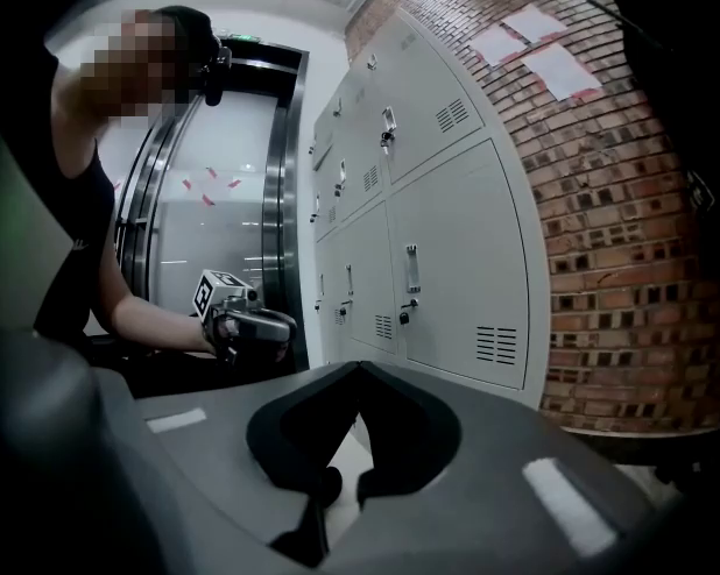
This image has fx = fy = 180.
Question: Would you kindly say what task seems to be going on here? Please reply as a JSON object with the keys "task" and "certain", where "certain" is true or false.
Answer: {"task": "a person appears to be operating a hand-held gripper device near some grey metal lockers", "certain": false}

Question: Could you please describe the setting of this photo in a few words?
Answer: Indoors, beside a brick-patterned wall

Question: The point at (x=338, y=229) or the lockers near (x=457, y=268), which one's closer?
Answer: lockers near (x=457, y=268)

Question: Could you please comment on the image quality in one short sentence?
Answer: The view has strong wide-angle distortion, and the person's face is pixelated.

